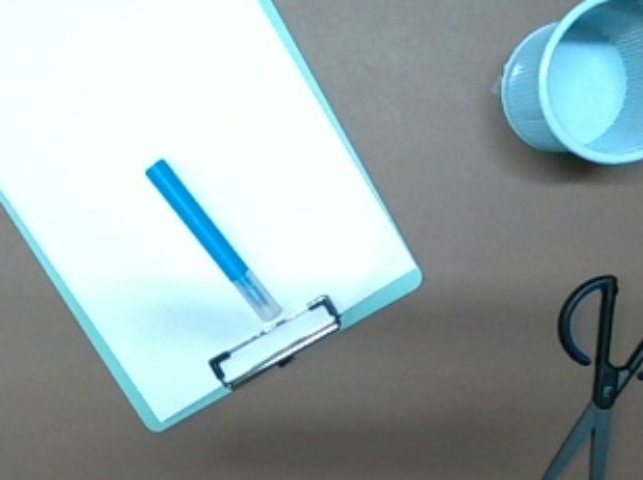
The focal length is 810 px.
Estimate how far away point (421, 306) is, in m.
0.556
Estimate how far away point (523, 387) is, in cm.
56.8
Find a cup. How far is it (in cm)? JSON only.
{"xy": [602, 86], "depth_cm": 51.2}
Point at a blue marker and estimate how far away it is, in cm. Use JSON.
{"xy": [167, 183], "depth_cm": 52.7}
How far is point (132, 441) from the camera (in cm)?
58.1
